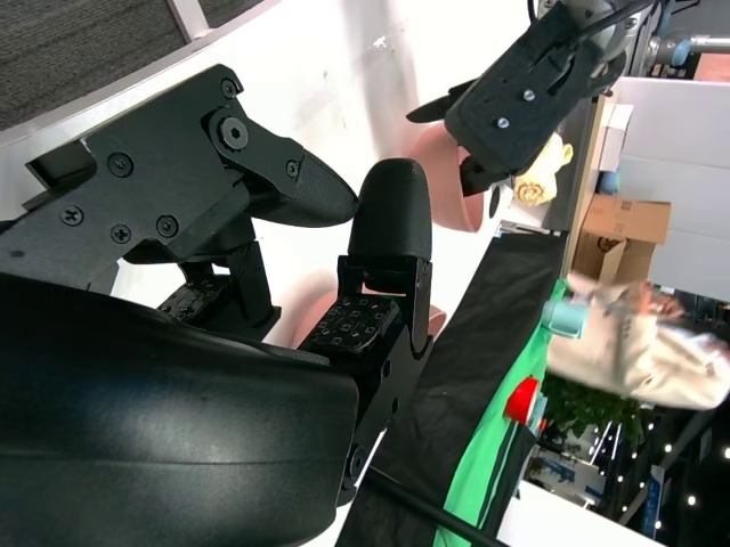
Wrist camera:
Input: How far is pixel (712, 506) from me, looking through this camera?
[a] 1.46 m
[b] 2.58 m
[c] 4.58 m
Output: c
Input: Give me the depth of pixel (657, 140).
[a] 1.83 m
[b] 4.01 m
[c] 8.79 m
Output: a
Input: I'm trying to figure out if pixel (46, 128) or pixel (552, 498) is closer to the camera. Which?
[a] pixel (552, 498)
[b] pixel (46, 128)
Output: b
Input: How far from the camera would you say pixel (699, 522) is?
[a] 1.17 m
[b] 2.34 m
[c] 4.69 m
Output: c
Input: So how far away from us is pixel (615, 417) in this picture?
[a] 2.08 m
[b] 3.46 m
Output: b
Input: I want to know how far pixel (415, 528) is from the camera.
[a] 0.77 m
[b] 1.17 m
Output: a
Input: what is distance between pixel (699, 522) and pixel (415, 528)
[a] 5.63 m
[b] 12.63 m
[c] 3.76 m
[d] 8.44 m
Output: a
